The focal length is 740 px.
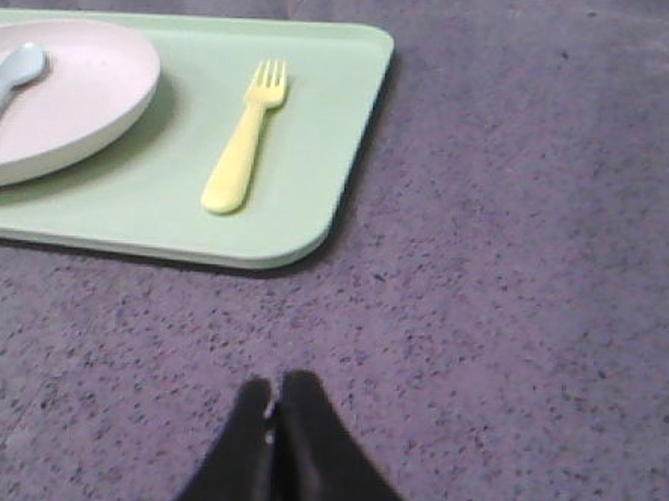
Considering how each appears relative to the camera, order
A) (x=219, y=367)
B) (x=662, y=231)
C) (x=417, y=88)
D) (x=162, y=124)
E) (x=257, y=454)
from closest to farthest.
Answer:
(x=257, y=454), (x=219, y=367), (x=662, y=231), (x=162, y=124), (x=417, y=88)

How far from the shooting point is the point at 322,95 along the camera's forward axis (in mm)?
478

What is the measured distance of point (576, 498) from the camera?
10.08 inches

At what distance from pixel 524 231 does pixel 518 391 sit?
10.1 cm

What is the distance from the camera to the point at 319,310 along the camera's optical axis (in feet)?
1.071

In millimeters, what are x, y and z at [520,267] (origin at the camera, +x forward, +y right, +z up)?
(347, 84, -8)

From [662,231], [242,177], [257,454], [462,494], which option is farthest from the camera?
[242,177]

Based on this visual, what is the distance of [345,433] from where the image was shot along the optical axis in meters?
0.095

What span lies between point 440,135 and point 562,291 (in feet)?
0.464

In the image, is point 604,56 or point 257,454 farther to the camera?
point 604,56

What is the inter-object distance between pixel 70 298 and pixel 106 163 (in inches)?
4.39

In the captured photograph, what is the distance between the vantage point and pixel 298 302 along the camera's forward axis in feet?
1.086

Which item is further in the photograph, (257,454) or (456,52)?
(456,52)

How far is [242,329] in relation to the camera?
318mm

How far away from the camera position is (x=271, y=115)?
1.506 ft

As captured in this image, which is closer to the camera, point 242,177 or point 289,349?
point 289,349

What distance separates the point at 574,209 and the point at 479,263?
0.219ft

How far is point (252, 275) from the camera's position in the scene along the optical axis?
34.5cm

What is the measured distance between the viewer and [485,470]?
0.264 meters

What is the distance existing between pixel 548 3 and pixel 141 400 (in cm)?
45.7

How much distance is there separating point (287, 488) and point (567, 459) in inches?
8.02

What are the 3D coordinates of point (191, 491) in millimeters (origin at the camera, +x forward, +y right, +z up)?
(81, -16, -26)

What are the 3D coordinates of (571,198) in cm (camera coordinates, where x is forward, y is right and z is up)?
(38.8, 11.9, 2.7)
